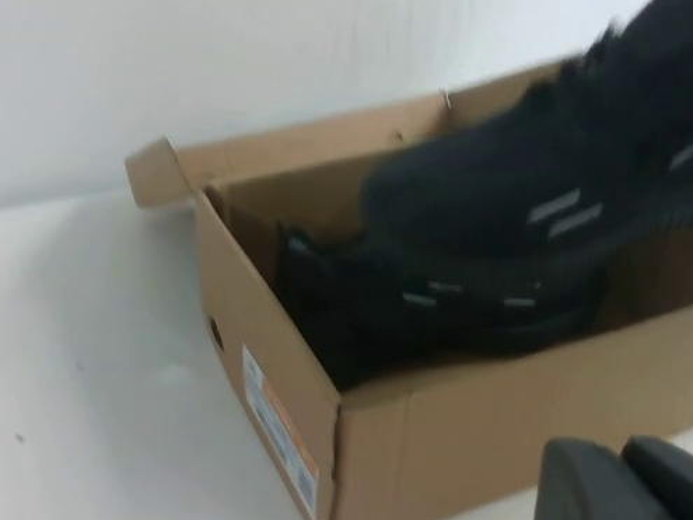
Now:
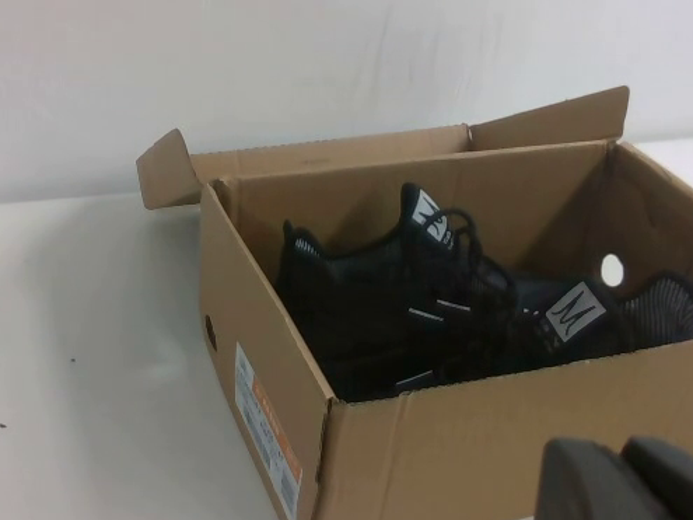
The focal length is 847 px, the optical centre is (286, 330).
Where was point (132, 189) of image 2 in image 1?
[121, 185]
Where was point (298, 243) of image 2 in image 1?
[292, 242]
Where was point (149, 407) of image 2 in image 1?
[162, 409]
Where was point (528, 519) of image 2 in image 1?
[534, 488]
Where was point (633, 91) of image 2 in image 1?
hidden
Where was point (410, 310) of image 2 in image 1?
[405, 295]
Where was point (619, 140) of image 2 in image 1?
hidden
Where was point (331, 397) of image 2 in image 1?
[339, 402]
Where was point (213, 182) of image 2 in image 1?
[204, 188]
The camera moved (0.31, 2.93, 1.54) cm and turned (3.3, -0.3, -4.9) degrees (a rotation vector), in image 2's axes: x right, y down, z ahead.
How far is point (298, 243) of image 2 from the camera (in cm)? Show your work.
Same point in image 1: (292, 242)
Lens distortion: small
Without the rotation = (292, 242) rotated by (-3.3, 0.3, 4.9) degrees = (302, 292)
Shift in y = 292 − 243 = 49 px
Pixels from centre = 292 − 330 = -38 px
Depth = (focal length × move down − pixels from centre × move ahead) ÷ shift = (847 × 2.93 − (-38) × 1.54) ÷ 49 = (2481.71 − (-58.52)) ÷ 49 = 2540.23 ÷ 49 = 51.8 cm
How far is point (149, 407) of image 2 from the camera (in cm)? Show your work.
Same point in image 1: (162, 409)
Lens distortion: small
Without the rotation = (162, 409) rotated by (-3.3, 0.3, 4.9) degrees = (157, 448)
Shift in y = 448 − 407 = 41 px
Pixels from centre = 448 − 330 = 118 px
Depth = (focal length × move down − pixels from centre × move ahead) ÷ shift = (847 × 2.93 − 118 × 1.54) ÷ 41 = (2481.71 − 181.72) ÷ 41 = 2299.99 ÷ 41 = 56.1 cm
